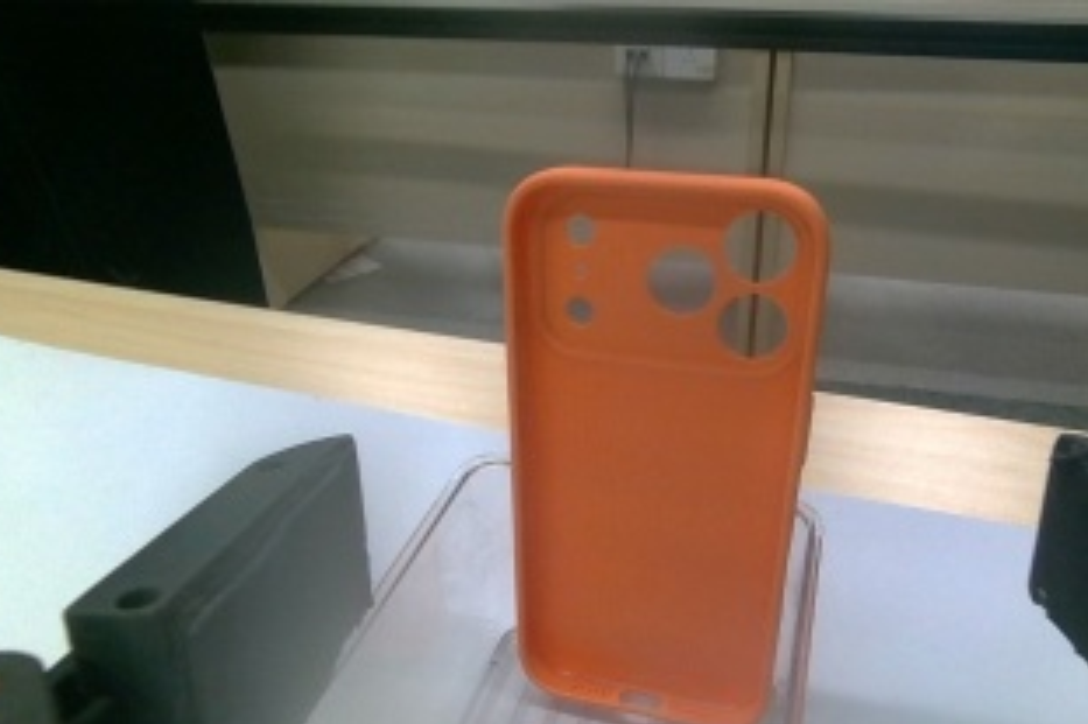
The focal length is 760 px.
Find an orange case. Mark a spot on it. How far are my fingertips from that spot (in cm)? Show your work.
Where the fingertips would meet: pixel (692, 462), depth ≈ 11.2 cm
Orange case: pixel (655, 414), depth ≈ 19.4 cm
Forward = object depth − fingertip depth = 19.4 − 11.2 = 8.2 cm
Right of the fingertips ≈ -0.3 cm
Down from the fingertips ≈ -0.7 cm
Straight-line distance = √(forward² + right² + down²) = √(8.2² + (-0.3)² + (-0.7)²) = 8.2 cm
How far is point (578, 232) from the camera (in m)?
0.181
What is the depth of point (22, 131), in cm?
121.2
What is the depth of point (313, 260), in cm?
198.7
